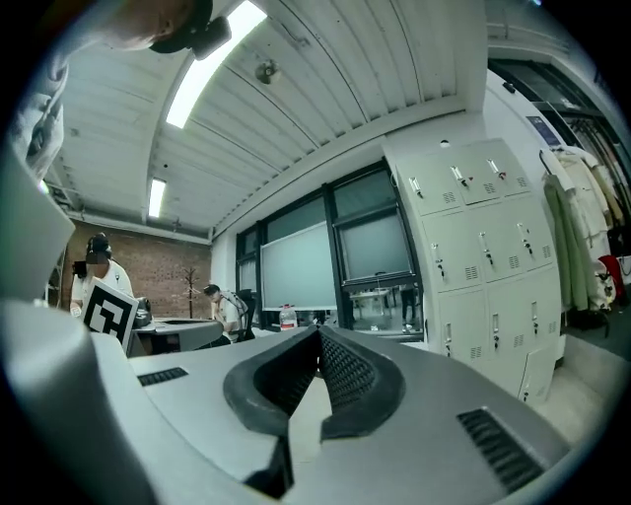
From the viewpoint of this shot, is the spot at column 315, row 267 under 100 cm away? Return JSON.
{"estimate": false}
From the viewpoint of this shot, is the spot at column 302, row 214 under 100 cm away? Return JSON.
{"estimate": false}
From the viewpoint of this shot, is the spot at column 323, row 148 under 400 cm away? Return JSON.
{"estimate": true}
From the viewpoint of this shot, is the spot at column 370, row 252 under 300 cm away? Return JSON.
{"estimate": true}
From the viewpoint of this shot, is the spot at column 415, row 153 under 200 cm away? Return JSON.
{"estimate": true}
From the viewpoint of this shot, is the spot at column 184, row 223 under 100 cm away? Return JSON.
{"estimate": false}
